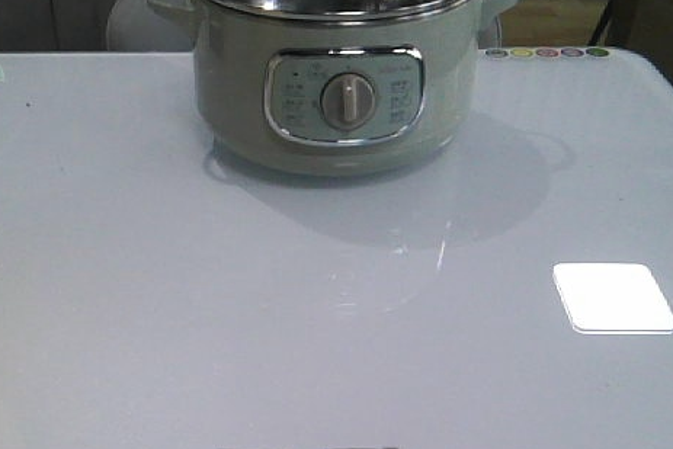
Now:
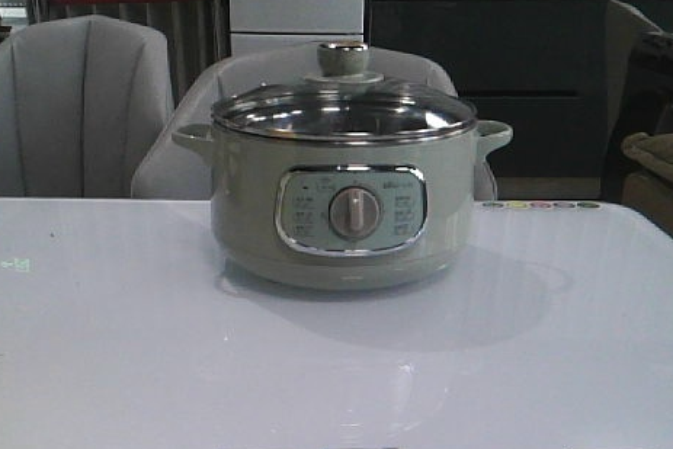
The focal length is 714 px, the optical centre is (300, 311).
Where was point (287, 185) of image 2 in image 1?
[275, 70]
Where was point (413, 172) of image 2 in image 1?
[411, 53]
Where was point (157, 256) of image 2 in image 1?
[142, 131]
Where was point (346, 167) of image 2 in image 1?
[339, 51]
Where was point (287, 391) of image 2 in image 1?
[282, 300]
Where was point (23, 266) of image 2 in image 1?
[3, 147]
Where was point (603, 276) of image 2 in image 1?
[605, 148]
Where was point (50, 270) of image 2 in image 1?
[31, 152]
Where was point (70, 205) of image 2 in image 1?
[43, 63]
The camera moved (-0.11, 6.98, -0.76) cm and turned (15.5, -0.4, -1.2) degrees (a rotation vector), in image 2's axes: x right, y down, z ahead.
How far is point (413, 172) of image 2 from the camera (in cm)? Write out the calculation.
In image 1: (411, 53)
Lens distortion: small
Corrected for the turn = (411, 53) rotated by (-15.5, 0.4, 1.2) degrees = (413, 259)
Disparity in y = 259 − 172 = 87 px
Pixels from centre = 259 − 311 = -52 px
Depth = (focal length × move down − pixels from centre × move ahead) / disparity = (714 × 6.98 − (-52) × (-0.76)) / 87 = (4983.72 − 39.52) / 87 = 4944.2 / 87 = 56.8 cm
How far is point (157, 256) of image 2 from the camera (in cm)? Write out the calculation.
In image 1: (142, 131)
Lens distortion: small
Corrected for the turn = (142, 131) rotated by (-15.5, 0.4, 1.2) degrees = (154, 325)
Disparity in y = 325 − 256 = 69 px
Pixels from centre = 325 − 311 = 14 px
Depth = (focal length × move down − pixels from centre × move ahead) / disparity = (714 × 6.98 − 14 × (-0.76)) / 69 = (4983.72 − (-10.64)) / 69 = 4994.36 / 69 = 72.4 cm
